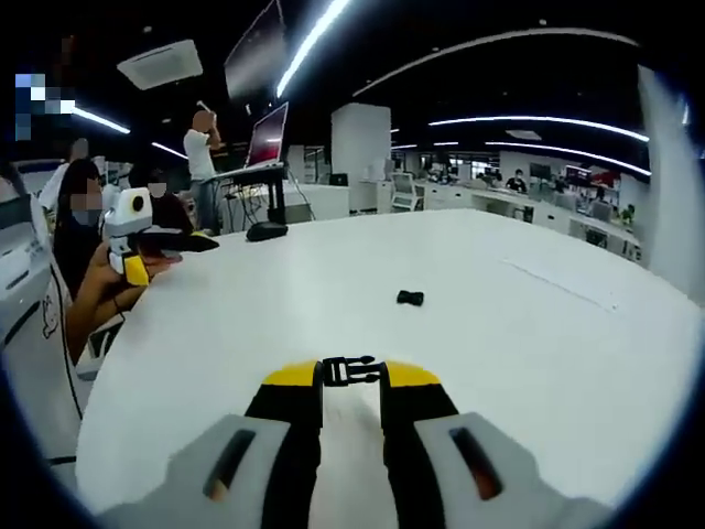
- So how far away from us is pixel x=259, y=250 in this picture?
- Approximately 42.5 cm.
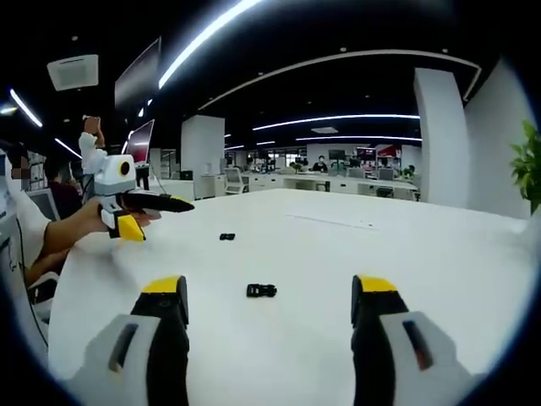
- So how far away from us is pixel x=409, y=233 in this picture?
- Approximately 33.0 cm.
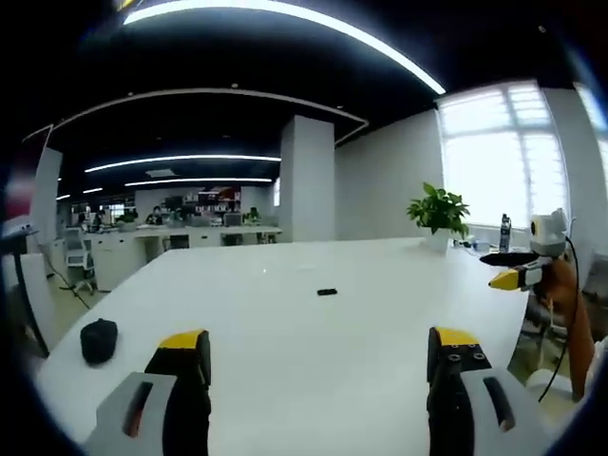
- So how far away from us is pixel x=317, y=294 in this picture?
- Approximately 41.7 cm.
